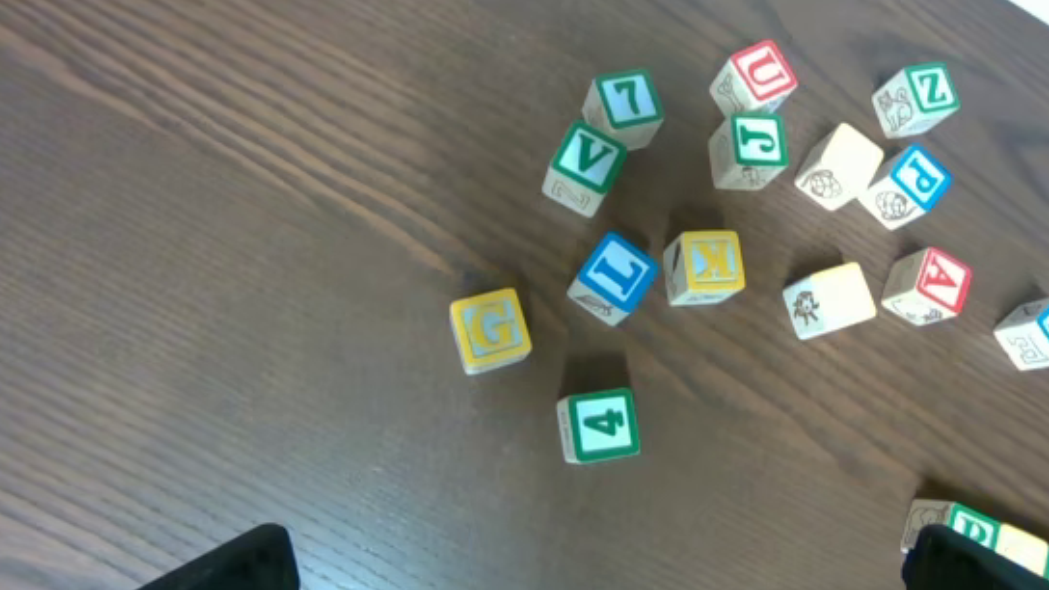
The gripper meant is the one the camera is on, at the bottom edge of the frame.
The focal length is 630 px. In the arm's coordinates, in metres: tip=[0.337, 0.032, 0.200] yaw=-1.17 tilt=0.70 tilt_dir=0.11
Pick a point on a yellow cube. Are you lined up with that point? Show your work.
Yellow cube: at (486, 317)
Spot straight below the gripper: (490, 499)
Gap right in the image ≈ -0.006 m
Gap up in the image ≈ 0.080 m
Image right, in the arm's axes = (cos(yaw), sin(yaw)) = (cos(-1.17), sin(-1.17)) = (0.390, -0.921)
Image up, in the arm's axes = (-sin(yaw), cos(yaw)) = (0.921, 0.390)
Move = gap right × image right + gap up × image up = -0.006 × (0.390, -0.921) + 0.080 × (0.921, 0.390) = (0.071, 0.037) m
New position = tip + move = (0.337, 0.032) + (0.071, 0.037) = (0.408, 0.069) m
Length of the move = √(0.071² + 0.037²) = 0.080 m
Lined up (within 0.02 m)? 0.080 ≥ 0.02, so no
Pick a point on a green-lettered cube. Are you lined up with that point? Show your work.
Green-lettered cube: at (598, 427)
Spot straight below the gripper: (490, 499)
Gap right in the image ≈ 0.045 m
Gap up in the image ≈ 0.033 m
Image right, in the arm's axes = (cos(yaw), sin(yaw)) = (cos(-1.17), sin(-1.17)) = (0.390, -0.921)
Image up, in the arm's axes = (-sin(yaw), cos(yaw)) = (0.921, 0.390)
Move = gap right × image right + gap up × image up = 0.045 × (0.390, -0.921) + 0.033 × (0.921, 0.390) = (0.048, -0.029) m
New position = tip + move = (0.337, 0.032) + (0.048, -0.029) = (0.385, 0.003) m
Length of the move = √(0.048² + (-0.029)²) = 0.056 m
Lined up (within 0.02 m)? 0.056 ≥ 0.02, so no
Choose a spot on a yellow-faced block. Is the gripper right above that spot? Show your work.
Yellow-faced block: at (1022, 544)
Spot straight below the gripper: (490, 499)
Gap right in the image ≈ 0.266 m
Gap up in the image ≈ -0.023 m
Image right, in the arm's axes = (cos(yaw), sin(yaw)) = (cos(-1.17), sin(-1.17)) = (0.390, -0.921)
Image up, in the arm's axes = (-sin(yaw), cos(yaw)) = (0.921, 0.390)
Move = gap right × image right + gap up × image up = 0.266 × (0.390, -0.921) + (-0.023) × (0.921, 0.390) = (0.083, -0.254) m
New position = tip + move = (0.337, 0.032) + (0.083, -0.254) = (0.420, -0.222) m
Length of the move = √(0.083² + (-0.254)²) = 0.267 m
Lined up (within 0.02 m)? 0.267 ≥ 0.02, so no
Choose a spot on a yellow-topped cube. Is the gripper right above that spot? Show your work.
Yellow-topped cube: at (704, 272)
Spot straight below the gripper: (490, 499)
Gap right in the image ≈ 0.096 m
Gap up in the image ≈ 0.108 m
Image right, in the arm's axes = (cos(yaw), sin(yaw)) = (cos(-1.17), sin(-1.17)) = (0.390, -0.921)
Image up, in the arm's axes = (-sin(yaw), cos(yaw)) = (0.921, 0.390)
Move = gap right × image right + gap up × image up = 0.096 × (0.390, -0.921) + 0.108 × (0.921, 0.390) = (0.137, -0.046) m
New position = tip + move = (0.337, 0.032) + (0.137, -0.046) = (0.474, -0.014) m
Length of the move = √(0.137² + (-0.046)²) = 0.145 m
Lined up (within 0.02 m)? 0.145 ≥ 0.02, so no
